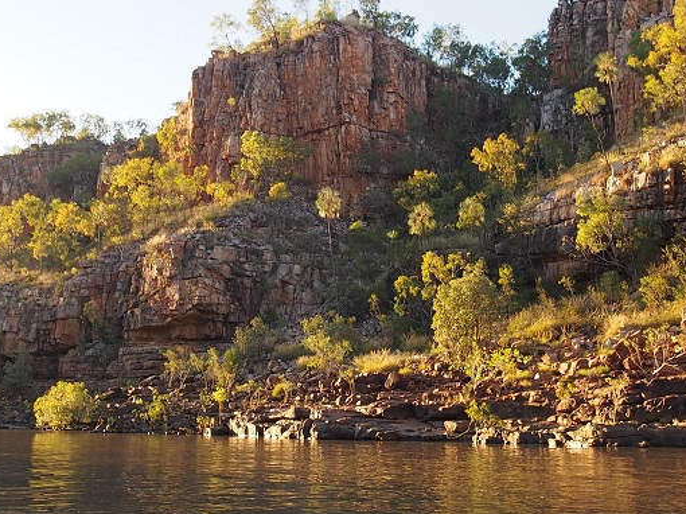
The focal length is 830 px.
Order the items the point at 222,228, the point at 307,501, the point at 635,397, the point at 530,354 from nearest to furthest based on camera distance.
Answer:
the point at 307,501 < the point at 635,397 < the point at 530,354 < the point at 222,228

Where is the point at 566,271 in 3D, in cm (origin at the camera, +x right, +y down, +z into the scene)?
(1466, 92, 5392)

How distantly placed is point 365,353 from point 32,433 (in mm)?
20645

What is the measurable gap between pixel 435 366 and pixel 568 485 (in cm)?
2654

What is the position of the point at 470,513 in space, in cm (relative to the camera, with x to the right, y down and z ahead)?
(232, 467, 1515)

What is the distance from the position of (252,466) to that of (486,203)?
47.0m

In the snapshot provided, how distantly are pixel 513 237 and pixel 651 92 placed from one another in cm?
1682

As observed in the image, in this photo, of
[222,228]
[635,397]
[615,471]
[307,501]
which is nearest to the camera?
[307,501]

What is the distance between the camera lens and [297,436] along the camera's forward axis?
3988 centimetres

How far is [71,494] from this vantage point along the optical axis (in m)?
18.6

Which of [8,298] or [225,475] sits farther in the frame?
[8,298]

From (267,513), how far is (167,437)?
96.1ft

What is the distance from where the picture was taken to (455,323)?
1690 inches

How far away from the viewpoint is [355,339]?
54.8 m

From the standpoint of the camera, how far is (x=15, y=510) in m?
16.0

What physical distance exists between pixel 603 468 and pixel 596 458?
3.61 metres

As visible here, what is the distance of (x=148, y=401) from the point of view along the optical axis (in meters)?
54.8

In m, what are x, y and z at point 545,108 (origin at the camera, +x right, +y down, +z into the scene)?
(19.20, -14.09, 77.89)

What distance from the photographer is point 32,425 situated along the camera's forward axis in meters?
57.5

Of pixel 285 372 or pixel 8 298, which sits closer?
pixel 285 372

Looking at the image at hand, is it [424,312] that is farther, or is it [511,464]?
[424,312]

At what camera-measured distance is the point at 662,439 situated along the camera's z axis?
30323mm

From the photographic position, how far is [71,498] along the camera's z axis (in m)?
17.9
